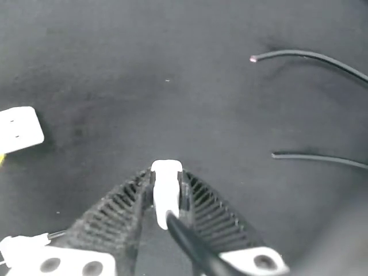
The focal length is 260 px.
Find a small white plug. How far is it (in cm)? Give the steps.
Location: (167, 192)
Edge pixels: (153, 195), (180, 195)
Size in the image = 180 - 153 = 27 px
Actual size ≈ 1.2 cm
Distance = focal length × actual size / size in the image = 260 × 1.2 / 27 = 11.6 cm
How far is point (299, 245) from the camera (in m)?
0.234
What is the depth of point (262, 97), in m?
0.206
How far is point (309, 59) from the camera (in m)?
0.198
